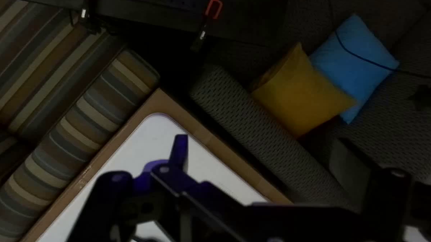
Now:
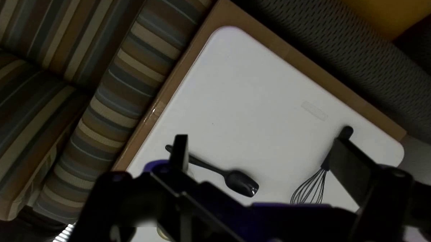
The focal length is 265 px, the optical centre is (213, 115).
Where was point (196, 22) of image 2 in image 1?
[135, 105]
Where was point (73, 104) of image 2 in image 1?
[9, 157]
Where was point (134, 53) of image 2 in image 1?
[75, 123]
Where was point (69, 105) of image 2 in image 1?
[5, 158]
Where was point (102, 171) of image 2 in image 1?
[22, 228]
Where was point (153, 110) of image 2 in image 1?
[85, 174]
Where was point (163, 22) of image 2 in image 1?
[105, 102]
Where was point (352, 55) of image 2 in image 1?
[263, 146]
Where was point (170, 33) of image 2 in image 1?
[110, 110]
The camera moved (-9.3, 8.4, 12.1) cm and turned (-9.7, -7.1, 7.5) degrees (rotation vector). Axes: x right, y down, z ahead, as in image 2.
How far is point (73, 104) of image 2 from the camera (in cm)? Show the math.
In image 1: (9, 157)
Lens distortion: small
Without the rotation = (9, 157) rotated by (9.7, 7.1, -7.5) degrees = (64, 132)
Disparity in y = 132 - 104 = 28 px
Pixels from centre = 132 - 115 = 17 px
Depth = (focal length * move down - pixels from centre * move ahead) / disparity = (265 * 8.4 - 17 * 12.1) / 28 = (2226 - 205.7) / 28 = 2020.3 / 28 = 72.2 cm
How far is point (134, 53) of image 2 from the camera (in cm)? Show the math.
In image 1: (75, 123)
Lens distortion: small
Without the rotation = (75, 123) rotated by (9.7, 7.1, -7.5) degrees = (113, 94)
Disparity in y = 94 - 53 = 41 px
Pixels from centre = 94 - 115 = -21 px
Depth = (focal length * move down - pixels from centre * move ahead) / disparity = (265 * 8.4 - (-21) * 12.1) / 41 = (2226 - (-254.1)) / 41 = 2480.1 / 41 = 60.5 cm
